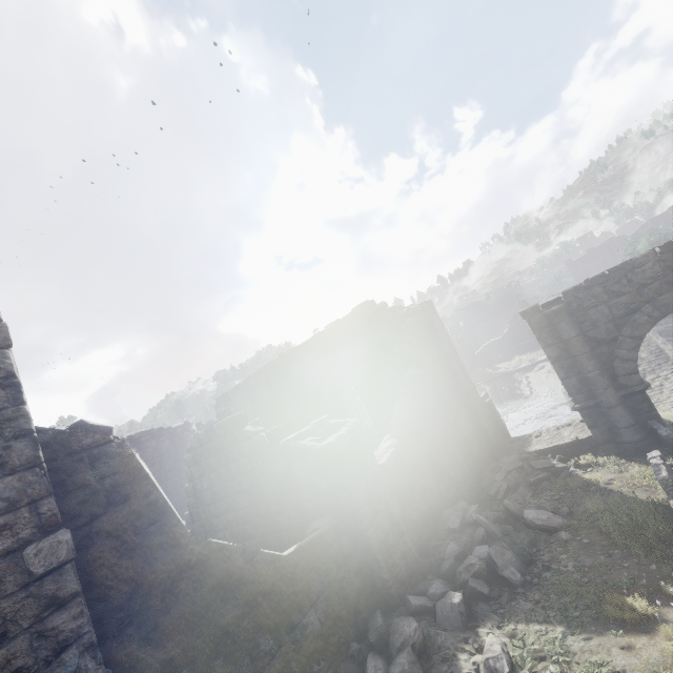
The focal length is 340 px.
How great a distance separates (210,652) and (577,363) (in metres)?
12.7

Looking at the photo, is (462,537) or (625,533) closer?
(625,533)

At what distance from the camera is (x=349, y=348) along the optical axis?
18141 mm

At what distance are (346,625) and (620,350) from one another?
1143 cm

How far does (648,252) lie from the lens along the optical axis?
10664 millimetres

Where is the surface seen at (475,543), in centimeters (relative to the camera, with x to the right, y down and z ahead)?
(319, 473, 770)

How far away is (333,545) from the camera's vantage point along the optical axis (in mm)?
6328

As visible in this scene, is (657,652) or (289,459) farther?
(289,459)

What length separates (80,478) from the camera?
4160 millimetres

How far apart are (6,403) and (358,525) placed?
5.93 metres

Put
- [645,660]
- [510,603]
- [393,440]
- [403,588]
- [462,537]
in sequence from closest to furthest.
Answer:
[645,660] → [510,603] → [403,588] → [462,537] → [393,440]

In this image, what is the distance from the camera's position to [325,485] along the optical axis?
23.3 ft

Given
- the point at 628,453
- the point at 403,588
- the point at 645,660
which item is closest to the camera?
the point at 645,660

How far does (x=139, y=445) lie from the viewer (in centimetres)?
2261

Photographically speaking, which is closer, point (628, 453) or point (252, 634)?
point (252, 634)

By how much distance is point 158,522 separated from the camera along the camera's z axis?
4.54 m

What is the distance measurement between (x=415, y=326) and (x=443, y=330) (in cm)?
203

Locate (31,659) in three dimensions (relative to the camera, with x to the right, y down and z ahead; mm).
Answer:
(-2803, 2967, 3088)

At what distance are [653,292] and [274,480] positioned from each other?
12.7m

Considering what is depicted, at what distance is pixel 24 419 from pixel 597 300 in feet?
47.7

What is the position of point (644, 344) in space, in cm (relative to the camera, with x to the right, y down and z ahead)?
(1948, 50, 2131)

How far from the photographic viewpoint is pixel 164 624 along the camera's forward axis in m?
4.09

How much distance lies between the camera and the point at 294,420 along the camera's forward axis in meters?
20.4
